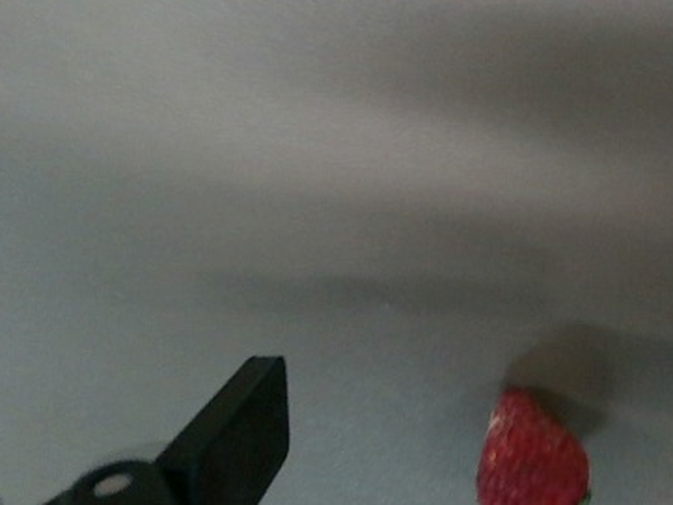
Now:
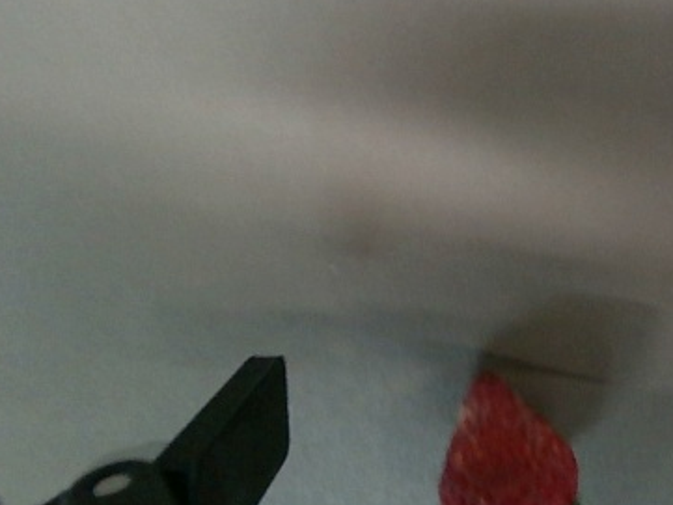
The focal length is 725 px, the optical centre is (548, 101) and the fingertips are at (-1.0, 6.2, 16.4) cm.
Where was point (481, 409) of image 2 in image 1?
[509, 416]
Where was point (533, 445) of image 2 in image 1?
[551, 445]
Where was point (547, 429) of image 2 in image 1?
[562, 430]
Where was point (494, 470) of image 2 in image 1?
[521, 466]
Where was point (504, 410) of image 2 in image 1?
[526, 417]
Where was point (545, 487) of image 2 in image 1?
[562, 478]
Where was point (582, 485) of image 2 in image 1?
[593, 475]
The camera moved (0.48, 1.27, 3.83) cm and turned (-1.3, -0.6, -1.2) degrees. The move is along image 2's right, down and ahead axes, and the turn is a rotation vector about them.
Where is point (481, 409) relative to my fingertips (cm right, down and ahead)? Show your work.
In image 1: (509, 416)
Lens distortion: small
Corrected for the turn = (509, 416) rotated by (1.3, 0.6, 1.2) degrees = (511, 396)
Disparity in x = 511 - 481 = 30 px
Pixels from centre = 511 - 548 = -37 px
Depth = (focal length × move right - pixels from centre × move ahead) / disparity = (725 × 0.48 - (-37) × 3.83) / 30 = (348 - (-141.71)) / 30 = 489.71 / 30 = 16.3 cm
Right of the camera = (x - centre x) × depth / focal length = (481 - 548) × 16.3 / 725 = -1.5 cm
Down from the camera = (y - centre y) × depth / focal length = (409 - 101) × 16.3 / 725 = 6.9 cm
Offset = (right, down, depth) - fingertips = (-1.5, 6.9, 16.3) - (-1.0, 6.2, 16.4) = (-0.5, 0.7, -0.1) cm
Would the fingertips close on that exact spot? yes
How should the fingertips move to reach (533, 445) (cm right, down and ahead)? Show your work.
In image 1: (551, 445)
Lens distortion: small
Corrected for the turn = (551, 445) rotated by (1.3, 0.6, 1.2) degrees = (552, 425)
Disparity in y = 425 - 445 = -20 px
Pixels from centre = 425 - 101 = 324 px
Depth = (focal length × move down - pixels from centre × move ahead) / disparity = (725 × 1.27 - 324 × 3.83) / (-20) = (920.75 - 1240.92) / (-20) = -320.17 / (-20) = 16.0 cm
Right of the camera = (x - centre x) × depth / focal length = (533 - 548) × 16.0 / 725 = -0.3 cm
Down from the camera = (y - centre y) × depth / focal length = (445 - 101) × 16.0 / 725 = 7.6 cm
Offset = (right, down, depth) - fingertips = (-0.3, 7.6, 16.0) - (-1.0, 6.2, 16.4) = (0.7, 1.4, -0.4) cm
Would the fingertips close on that exact spot? maybe
